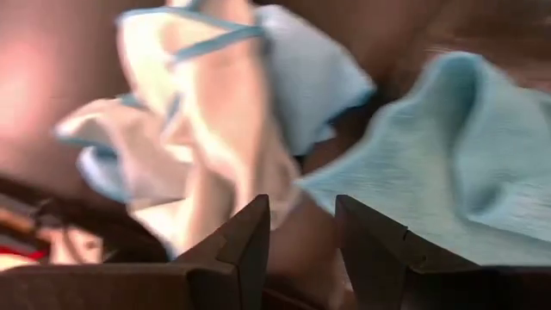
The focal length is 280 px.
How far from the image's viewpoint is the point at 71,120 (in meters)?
0.197

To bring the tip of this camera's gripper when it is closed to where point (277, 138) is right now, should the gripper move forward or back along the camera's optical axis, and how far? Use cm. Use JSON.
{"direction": "forward", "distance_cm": 6.5}

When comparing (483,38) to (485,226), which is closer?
(485,226)

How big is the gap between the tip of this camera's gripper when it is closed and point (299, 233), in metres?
0.168

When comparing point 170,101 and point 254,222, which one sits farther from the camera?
point 170,101

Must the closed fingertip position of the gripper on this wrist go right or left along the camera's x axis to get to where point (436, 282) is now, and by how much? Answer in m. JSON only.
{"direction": "right", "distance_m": 0.018}

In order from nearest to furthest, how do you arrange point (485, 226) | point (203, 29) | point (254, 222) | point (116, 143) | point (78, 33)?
point (254, 222) → point (485, 226) → point (203, 29) → point (116, 143) → point (78, 33)

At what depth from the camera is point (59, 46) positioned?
0.837 feet

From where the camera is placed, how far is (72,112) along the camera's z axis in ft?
0.896

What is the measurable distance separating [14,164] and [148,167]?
0.215m

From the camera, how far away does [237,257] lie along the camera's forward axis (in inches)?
2.38

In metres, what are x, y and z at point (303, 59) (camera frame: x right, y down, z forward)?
(0.017, -0.065, 0.184)

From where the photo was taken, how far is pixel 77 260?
28.1 cm

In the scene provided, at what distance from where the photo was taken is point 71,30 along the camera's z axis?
0.818 feet

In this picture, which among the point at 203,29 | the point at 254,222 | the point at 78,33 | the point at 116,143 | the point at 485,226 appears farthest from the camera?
the point at 78,33

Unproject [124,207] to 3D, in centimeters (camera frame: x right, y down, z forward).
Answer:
(-16.3, 5.3, 29.5)

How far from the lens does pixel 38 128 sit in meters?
0.286

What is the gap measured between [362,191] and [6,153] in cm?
37.9

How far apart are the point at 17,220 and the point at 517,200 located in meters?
0.439

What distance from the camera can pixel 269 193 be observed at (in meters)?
0.178

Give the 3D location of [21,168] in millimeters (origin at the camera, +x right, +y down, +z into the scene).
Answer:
(-282, 11, 304)

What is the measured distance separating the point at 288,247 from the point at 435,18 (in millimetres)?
228

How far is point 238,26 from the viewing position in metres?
0.185

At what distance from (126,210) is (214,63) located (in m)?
0.220

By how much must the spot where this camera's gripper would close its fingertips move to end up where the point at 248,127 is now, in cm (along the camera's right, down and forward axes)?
(-2.7, -3.7, 5.0)

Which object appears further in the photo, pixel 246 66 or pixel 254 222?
pixel 246 66

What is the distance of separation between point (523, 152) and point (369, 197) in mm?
100
